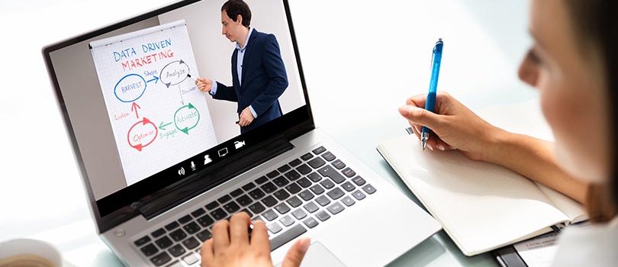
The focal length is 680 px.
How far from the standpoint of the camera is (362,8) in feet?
4.22

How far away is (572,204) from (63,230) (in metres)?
0.65

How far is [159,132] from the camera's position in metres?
0.83

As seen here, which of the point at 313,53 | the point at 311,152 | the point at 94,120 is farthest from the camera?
the point at 313,53

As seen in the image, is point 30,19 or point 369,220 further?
point 30,19

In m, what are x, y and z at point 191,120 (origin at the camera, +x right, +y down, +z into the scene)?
(-0.15, -0.02, 0.85)

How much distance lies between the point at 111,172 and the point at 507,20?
810mm

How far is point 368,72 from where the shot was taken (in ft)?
3.79

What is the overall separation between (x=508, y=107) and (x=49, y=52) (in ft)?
2.14

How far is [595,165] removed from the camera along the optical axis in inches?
20.0

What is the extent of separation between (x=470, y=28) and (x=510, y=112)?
0.28 meters

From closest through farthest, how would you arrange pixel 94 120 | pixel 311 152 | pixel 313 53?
1. pixel 94 120
2. pixel 311 152
3. pixel 313 53

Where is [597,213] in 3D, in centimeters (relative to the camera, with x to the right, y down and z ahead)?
(26, 7, 61)

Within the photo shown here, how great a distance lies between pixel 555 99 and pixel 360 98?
1.94ft

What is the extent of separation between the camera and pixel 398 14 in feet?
4.17

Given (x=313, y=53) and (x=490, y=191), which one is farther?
(x=313, y=53)

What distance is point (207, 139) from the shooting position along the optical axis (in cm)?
87

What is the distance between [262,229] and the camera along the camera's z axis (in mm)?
769

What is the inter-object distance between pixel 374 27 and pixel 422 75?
6.1 inches

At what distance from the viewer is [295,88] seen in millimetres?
932

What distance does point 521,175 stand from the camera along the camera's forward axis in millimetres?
900

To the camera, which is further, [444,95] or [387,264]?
[444,95]

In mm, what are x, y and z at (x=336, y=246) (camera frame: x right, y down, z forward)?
(33, 135, 803)
